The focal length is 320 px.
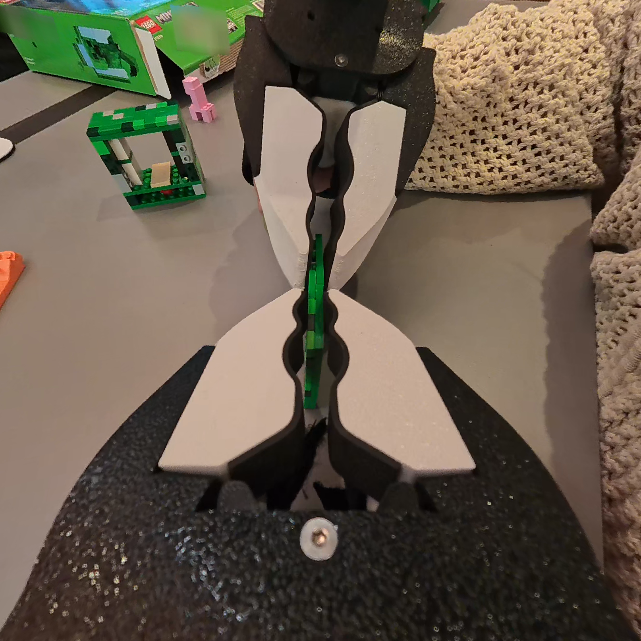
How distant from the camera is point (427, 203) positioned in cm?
26.5

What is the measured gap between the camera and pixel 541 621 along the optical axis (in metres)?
0.043

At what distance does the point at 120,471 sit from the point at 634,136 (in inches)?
13.41

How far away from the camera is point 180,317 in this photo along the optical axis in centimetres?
20.8

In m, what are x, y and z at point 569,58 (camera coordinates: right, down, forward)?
(0.166, -0.175, 0.215)

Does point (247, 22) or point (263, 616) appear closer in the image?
point (263, 616)

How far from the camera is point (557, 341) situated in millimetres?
190

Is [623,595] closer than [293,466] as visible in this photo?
No

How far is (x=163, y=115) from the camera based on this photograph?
0.759ft

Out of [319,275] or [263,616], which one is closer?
[263,616]

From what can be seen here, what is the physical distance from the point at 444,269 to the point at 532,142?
118 mm

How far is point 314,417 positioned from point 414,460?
108 millimetres

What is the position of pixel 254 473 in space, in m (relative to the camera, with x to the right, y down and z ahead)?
(-0.014, 0.032, 0.067)

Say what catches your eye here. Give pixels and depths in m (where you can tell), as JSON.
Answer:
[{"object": "grey table", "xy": [99, 348], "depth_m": 0.195}, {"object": "green open frame build", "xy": [145, 155]}, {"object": "green set box", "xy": [99, 39], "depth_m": 0.374}]

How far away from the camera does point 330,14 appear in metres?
0.139

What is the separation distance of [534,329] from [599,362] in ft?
0.112

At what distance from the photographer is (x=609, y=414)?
6.25 inches

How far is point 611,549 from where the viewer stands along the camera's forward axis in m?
0.134
